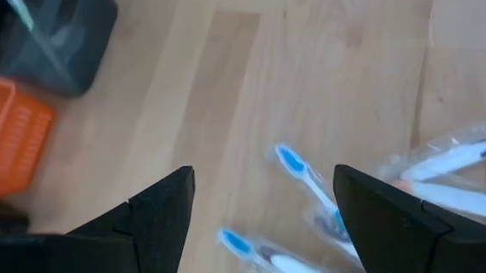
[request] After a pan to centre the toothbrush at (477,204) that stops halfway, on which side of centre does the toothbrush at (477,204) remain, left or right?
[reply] Right.
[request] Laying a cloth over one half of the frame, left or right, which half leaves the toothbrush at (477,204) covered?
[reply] Right.
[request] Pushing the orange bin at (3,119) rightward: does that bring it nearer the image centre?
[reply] Yes.
